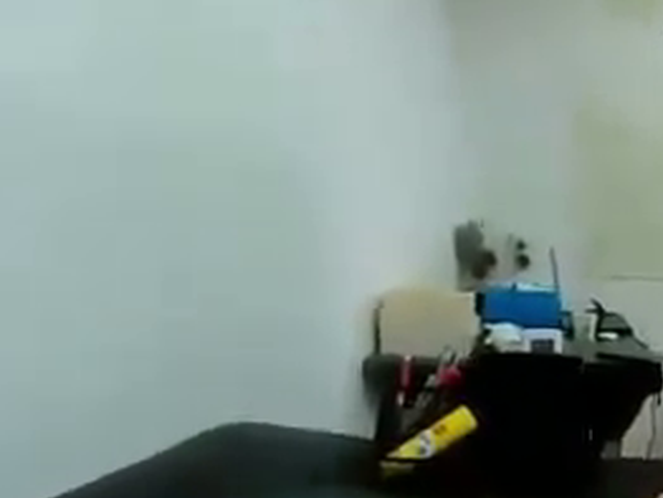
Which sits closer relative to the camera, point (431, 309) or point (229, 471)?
point (229, 471)

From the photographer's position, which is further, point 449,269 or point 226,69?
point 449,269

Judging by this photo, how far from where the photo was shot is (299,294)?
949 millimetres

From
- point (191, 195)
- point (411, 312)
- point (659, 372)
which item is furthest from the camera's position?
point (411, 312)

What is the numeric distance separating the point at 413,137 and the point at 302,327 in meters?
0.85

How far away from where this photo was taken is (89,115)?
53.6 cm

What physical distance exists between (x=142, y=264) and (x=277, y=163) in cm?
35.2

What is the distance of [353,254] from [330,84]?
14.46 inches

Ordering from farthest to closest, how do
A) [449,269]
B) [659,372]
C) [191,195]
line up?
[449,269] > [659,372] > [191,195]

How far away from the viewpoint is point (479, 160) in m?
2.20

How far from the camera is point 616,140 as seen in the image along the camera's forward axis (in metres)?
1.98

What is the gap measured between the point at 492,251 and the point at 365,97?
3.772 ft

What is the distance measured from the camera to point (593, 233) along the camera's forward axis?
2.03 meters

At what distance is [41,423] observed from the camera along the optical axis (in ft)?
1.51

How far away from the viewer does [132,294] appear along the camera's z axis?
1.944 feet

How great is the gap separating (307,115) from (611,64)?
1651 mm

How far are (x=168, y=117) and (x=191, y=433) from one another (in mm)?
415

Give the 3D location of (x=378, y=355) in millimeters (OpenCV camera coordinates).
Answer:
(113, 255, 1276)

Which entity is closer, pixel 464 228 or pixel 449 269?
pixel 449 269

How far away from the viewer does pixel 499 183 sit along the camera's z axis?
2170mm

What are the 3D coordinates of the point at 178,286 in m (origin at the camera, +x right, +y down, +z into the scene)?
(-0.196, 0.046, 0.668)

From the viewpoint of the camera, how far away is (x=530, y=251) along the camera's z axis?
213.6cm

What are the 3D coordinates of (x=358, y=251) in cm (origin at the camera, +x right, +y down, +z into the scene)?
(5.9, 0.5, 119.4)
